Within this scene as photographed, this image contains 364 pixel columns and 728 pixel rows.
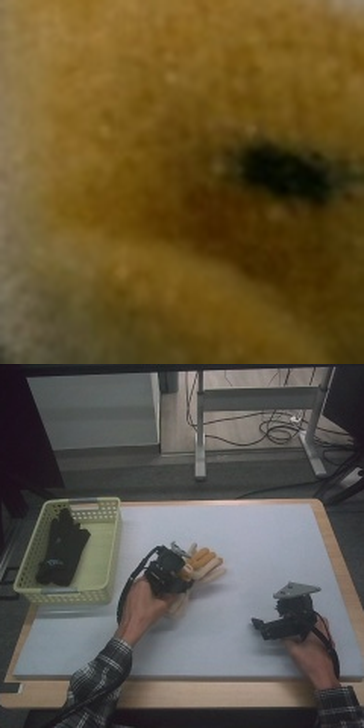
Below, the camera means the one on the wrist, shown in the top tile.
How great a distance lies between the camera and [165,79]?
0.058m

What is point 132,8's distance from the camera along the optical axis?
58mm

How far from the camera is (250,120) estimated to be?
2.27 inches

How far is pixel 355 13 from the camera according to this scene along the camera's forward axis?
0.055 m

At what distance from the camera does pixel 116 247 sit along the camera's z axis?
0.062 metres

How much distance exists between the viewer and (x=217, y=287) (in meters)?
0.062

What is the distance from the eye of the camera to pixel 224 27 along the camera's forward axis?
0.056 m

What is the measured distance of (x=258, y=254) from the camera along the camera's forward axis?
0.207ft
